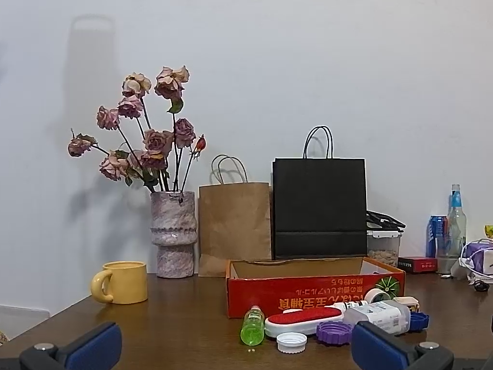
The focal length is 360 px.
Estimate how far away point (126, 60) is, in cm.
107.1
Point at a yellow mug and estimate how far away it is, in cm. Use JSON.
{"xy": [122, 282], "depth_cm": 70.5}
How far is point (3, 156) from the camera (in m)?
1.12
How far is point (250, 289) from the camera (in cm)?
60.5
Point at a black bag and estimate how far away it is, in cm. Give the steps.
Pixel: (318, 202)
Edge pixels: (272, 193), (365, 192)
Size in pixels = √((365 - 272)² + (193 - 192)²) = 93 px
Physical size ≈ 25.9 cm
Depth = focal length · physical size / size in pixels = 360 · 25.9 / 93 = 100.3 cm
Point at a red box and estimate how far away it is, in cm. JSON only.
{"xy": [272, 284], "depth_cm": 60.3}
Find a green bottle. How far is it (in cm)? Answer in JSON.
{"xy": [251, 334], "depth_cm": 48.7}
